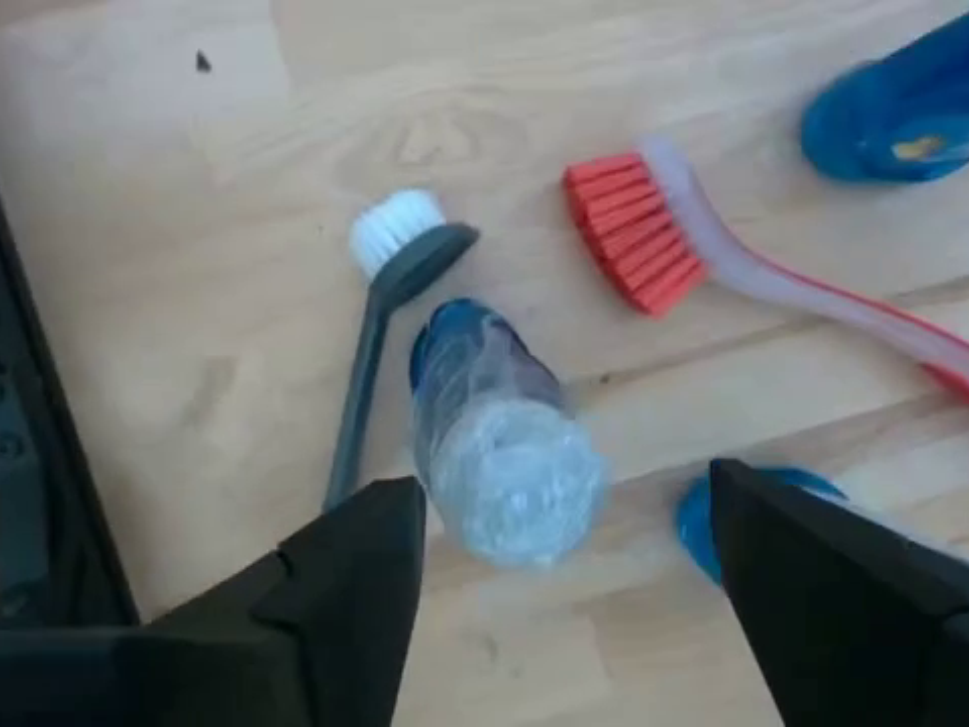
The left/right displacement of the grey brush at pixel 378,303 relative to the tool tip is 2.3 inches left.
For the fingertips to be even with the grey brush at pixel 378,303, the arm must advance 6.0 inches.
